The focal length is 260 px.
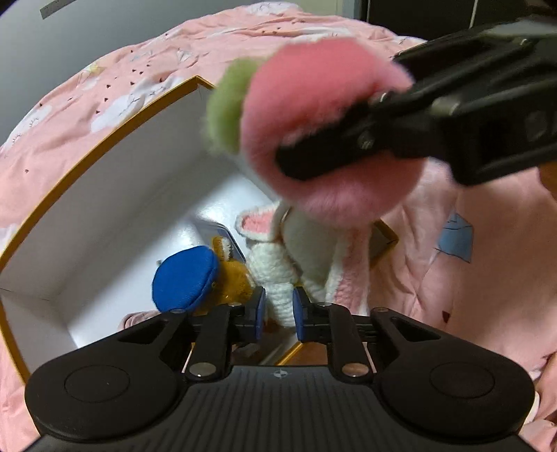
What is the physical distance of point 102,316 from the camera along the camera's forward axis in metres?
0.227

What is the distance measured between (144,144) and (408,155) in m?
0.229

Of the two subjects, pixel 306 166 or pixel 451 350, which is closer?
pixel 451 350

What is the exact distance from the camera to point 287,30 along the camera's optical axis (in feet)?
1.944

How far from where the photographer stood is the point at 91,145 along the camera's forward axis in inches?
13.69

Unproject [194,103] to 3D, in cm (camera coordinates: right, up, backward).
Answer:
(-8.3, 12.5, -22.0)

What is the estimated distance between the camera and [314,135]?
0.082 m

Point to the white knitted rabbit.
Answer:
[296,257]

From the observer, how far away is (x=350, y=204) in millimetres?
93

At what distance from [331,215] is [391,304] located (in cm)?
15.4

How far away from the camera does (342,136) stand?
3.08 inches

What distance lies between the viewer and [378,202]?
9.2 centimetres

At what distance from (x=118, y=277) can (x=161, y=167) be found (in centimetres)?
13.1

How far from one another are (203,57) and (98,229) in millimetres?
586

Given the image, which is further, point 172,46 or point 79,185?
point 172,46

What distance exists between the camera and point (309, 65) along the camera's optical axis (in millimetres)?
72

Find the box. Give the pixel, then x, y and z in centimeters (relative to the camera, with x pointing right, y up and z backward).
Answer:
[104, 146], at (-15.1, 7.4, -17.8)

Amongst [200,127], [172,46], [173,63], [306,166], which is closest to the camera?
[306,166]

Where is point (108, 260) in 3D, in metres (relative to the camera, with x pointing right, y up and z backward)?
(-0.199, -0.032, -0.252)
